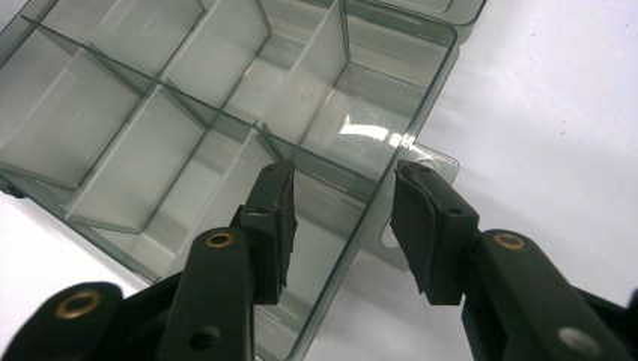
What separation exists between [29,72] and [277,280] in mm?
231

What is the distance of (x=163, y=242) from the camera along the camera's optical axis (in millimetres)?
154

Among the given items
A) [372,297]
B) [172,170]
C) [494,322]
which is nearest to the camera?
[494,322]

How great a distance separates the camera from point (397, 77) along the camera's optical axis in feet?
0.525

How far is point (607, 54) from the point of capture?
0.493 feet

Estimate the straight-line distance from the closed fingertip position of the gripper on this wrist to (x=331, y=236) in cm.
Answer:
3.5

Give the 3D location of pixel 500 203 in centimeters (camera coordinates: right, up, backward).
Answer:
(7.8, -0.9, -13.8)

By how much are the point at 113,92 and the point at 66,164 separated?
0.042 m

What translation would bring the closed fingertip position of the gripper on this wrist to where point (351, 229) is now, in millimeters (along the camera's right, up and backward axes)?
(6, -13, -30)

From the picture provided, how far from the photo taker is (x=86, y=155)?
0.548ft

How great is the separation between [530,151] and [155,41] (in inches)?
7.59

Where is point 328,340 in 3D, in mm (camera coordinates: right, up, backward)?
(5, -65, -133)

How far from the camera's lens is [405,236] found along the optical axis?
9.1cm

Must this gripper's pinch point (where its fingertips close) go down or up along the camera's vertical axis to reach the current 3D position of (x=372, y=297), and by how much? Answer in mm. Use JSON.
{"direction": "down", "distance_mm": 40}

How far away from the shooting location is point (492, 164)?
14.3 centimetres

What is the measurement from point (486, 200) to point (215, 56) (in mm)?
137

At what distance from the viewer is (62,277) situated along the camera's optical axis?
159 mm

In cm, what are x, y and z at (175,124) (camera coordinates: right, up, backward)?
(-6.3, 2.6, -14.5)

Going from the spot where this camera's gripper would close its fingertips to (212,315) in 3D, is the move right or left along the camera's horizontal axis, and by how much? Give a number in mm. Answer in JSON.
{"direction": "left", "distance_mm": 25}

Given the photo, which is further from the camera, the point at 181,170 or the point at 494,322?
the point at 181,170

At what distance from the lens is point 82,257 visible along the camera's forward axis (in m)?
0.161

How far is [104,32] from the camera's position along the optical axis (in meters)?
0.148

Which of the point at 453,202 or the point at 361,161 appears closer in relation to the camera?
the point at 453,202

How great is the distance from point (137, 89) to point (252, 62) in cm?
6.2

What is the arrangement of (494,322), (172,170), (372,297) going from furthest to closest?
(172,170), (372,297), (494,322)

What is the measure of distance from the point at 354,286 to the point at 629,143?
0.431 feet

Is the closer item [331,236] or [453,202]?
[453,202]
